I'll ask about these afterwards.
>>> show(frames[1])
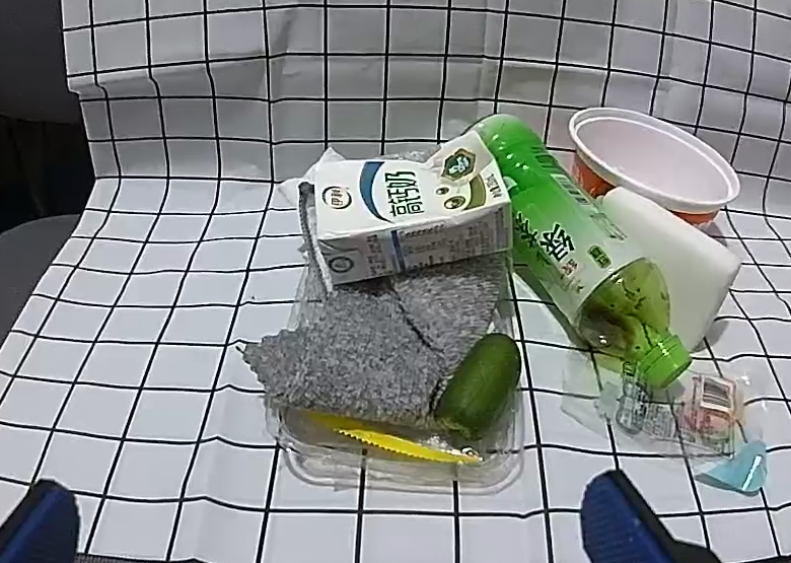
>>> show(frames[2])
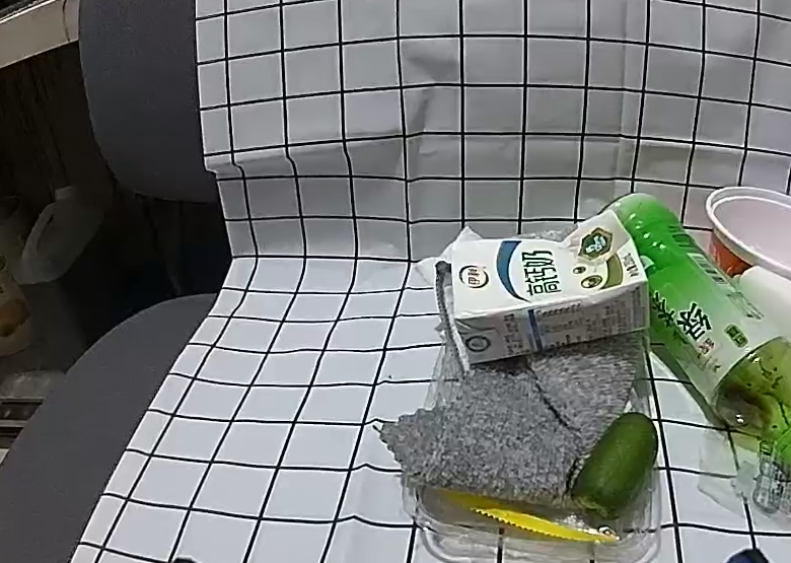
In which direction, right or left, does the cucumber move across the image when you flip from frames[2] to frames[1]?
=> left
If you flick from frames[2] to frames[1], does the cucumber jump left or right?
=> left
